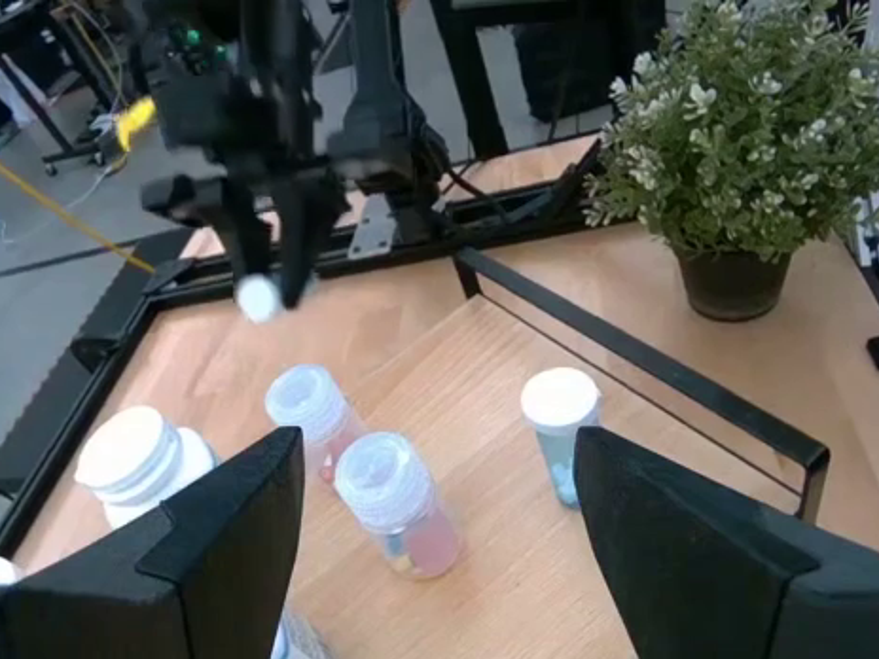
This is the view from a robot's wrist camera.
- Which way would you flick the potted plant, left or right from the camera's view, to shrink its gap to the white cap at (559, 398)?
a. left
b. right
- a.
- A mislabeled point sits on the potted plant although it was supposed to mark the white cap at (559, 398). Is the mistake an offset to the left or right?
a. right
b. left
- a.
